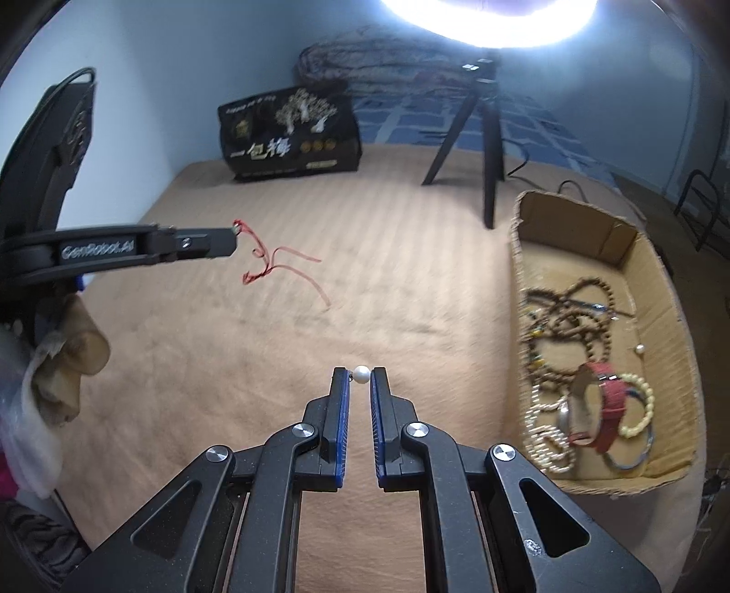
### Find the real distance, not the image one, between the point at [129, 393] and the point at [190, 97].
(A) 47.2 inches
(B) 27.5 inches
(B)

### How far is the point at [380, 514] from me, looking through this camera?
(A) 5.7 inches
(B) 2.8 inches
(A)

### Please report the distance between the lens and the point at [190, 97].
(A) 18.6 inches
(B) 33.9 inches
(A)

### distance camera the point at [129, 393]
(A) 8.5 inches
(B) 16.0 inches
(A)

### Which one's nearer, the point at [192, 294] or the point at [273, 424]?
(A) the point at [192, 294]
(B) the point at [273, 424]
(B)

### Please verify whether the lens is less than 40 inches from the point at [553, 128].
(A) Yes
(B) No
(A)

### Tell me the distance from the viewpoint to the point at [451, 242].
(A) 11.3 inches
(B) 24.1 inches
(C) 16.5 inches
(A)

